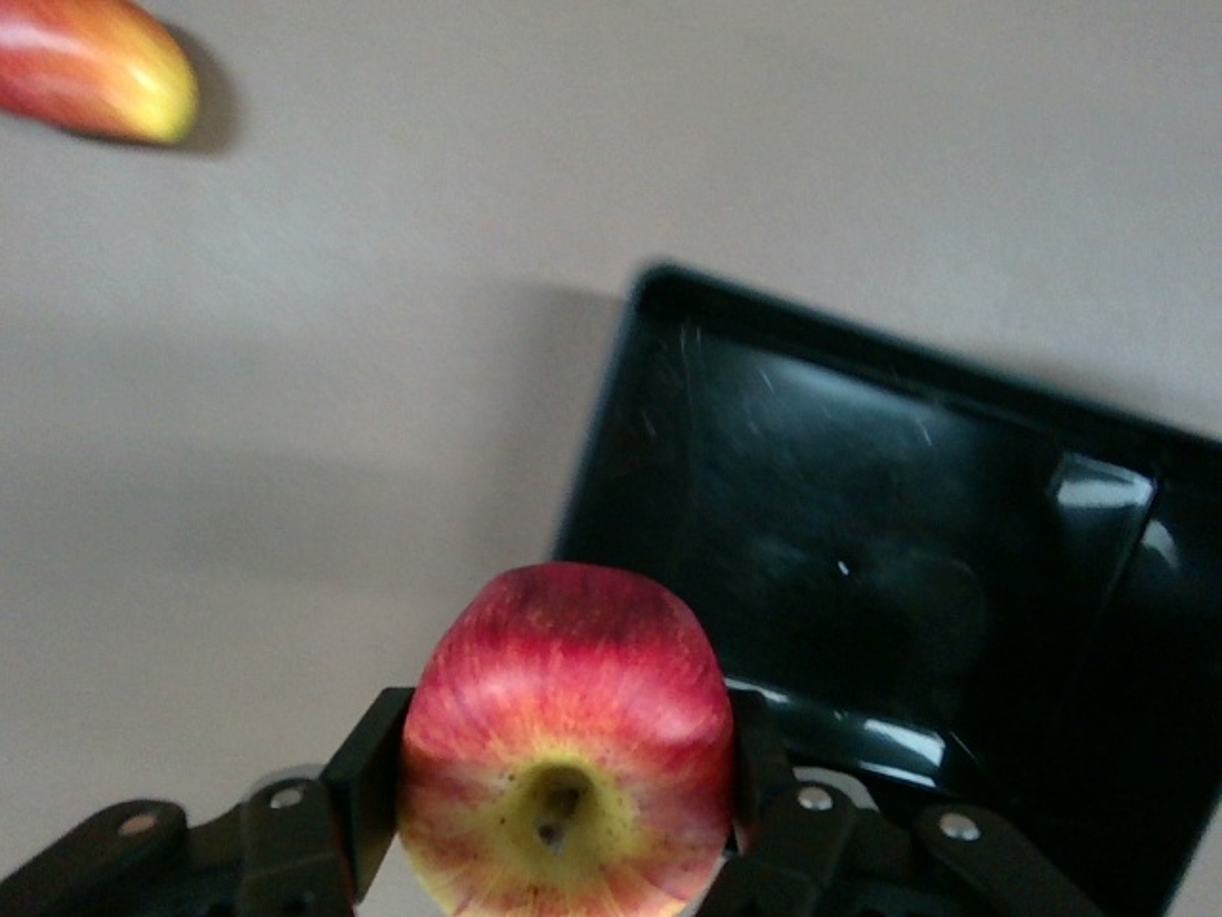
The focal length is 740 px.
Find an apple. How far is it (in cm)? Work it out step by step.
Pixel: (566, 778)
Edges: (403, 739), (732, 739)
Span in the image = 732 - 403 = 329 px
Actual span ~ 6.0 cm
Distance = focal length * actual span / span in the image = 740 * 6.0 / 329 = 13.5 cm
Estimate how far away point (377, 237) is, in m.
0.384
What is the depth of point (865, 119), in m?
0.375
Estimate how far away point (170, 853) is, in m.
0.104
